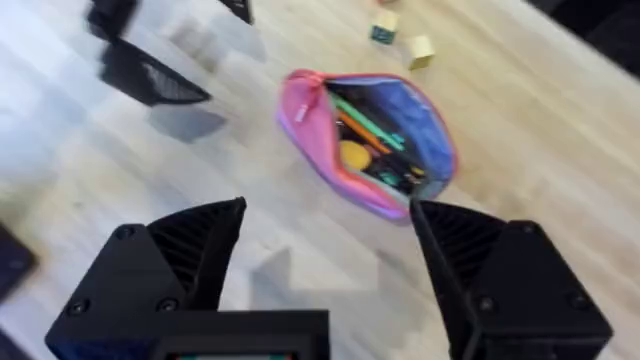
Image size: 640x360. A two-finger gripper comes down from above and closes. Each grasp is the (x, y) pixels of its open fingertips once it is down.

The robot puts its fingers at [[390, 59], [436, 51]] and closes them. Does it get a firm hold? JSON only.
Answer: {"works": true}

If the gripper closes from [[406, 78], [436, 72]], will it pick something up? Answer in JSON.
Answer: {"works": false, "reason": "slips"}

